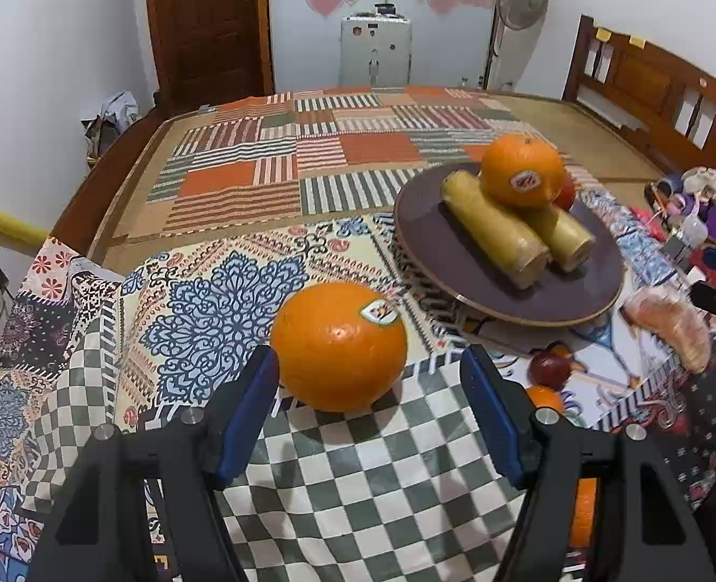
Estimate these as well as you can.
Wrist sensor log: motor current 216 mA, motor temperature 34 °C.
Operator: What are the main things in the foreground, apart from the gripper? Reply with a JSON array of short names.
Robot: ["oranges", "dark round plate", "yellow tube-shaped items", "small dark red round fruit", "patterned cloth"]
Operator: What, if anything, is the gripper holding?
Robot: Nothing; its fingers are open
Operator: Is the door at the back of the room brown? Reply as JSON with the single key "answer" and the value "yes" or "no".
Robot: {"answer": "yes"}
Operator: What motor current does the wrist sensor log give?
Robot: 216 mA
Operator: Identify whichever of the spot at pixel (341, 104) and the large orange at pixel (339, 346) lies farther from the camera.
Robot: spot at pixel (341, 104)
